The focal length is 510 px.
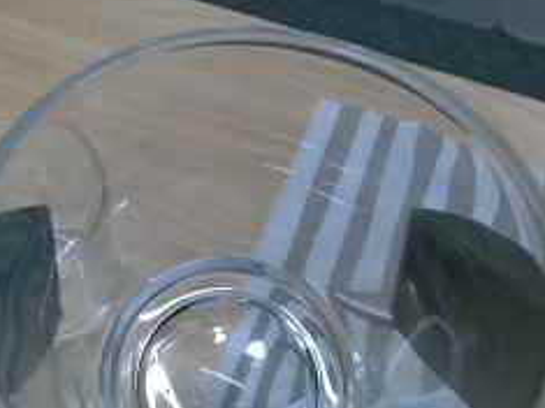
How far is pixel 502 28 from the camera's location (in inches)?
53.00

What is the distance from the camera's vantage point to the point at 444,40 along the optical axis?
4.254ft

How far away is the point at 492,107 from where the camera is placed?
0.325m

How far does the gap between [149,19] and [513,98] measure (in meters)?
0.234

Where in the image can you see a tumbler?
(267,274)

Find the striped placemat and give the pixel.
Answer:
(437, 179)

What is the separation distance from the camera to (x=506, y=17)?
1375 millimetres

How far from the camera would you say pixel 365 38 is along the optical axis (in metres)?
1.267

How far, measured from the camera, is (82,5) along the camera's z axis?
1.093 ft

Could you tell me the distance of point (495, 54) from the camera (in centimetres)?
129.4

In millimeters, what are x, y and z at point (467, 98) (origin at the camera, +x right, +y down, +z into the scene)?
(115, -64, 328)

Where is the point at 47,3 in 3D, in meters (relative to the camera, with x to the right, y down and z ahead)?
(-0.157, -0.141, 0.330)

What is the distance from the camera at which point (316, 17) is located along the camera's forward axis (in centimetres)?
129.0
